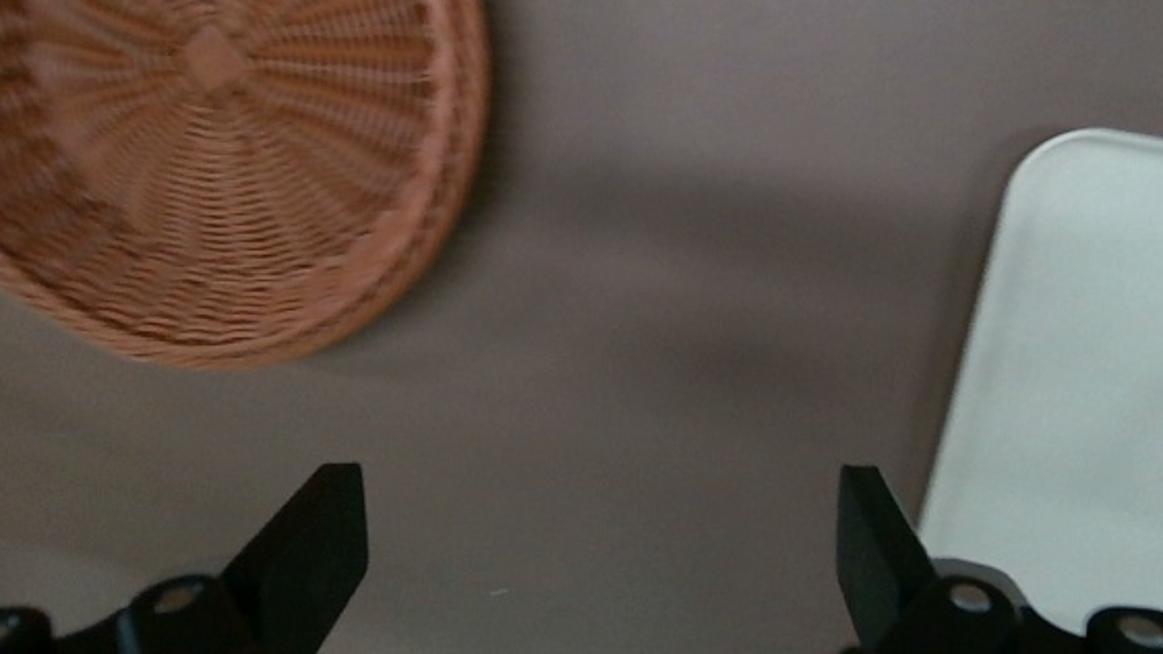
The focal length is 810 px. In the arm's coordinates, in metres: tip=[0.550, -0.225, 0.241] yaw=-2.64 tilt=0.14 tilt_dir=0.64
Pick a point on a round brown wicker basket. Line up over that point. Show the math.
Round brown wicker basket: at (245, 50)
Going straight down, the gripper lands at: (706, 235)
Offset right in the picture ≈ -0.225 m
Offset up in the picture ≈ 0.091 m
Picture right, in the arm's axes = (cos(yaw), sin(yaw)) = (cos(-2.64), sin(-2.64)) = (-0.877, -0.481)
Picture up, in the arm's axes = (-sin(yaw), cos(yaw)) = (0.481, -0.877)
Move = offset right × picture right + offset up × picture up = -0.225 × (-0.877, -0.481) + 0.091 × (0.481, -0.877) = (0.241, 0.028) m
Target = tip + move = (0.550, -0.225) + (0.241, 0.028) = (0.791, -0.197) m
Length of the move = √(0.241² + 0.028²) = 0.243 m
Lined up to begin with (within 0.02 m)? 0.243 ≥ 0.02, so no
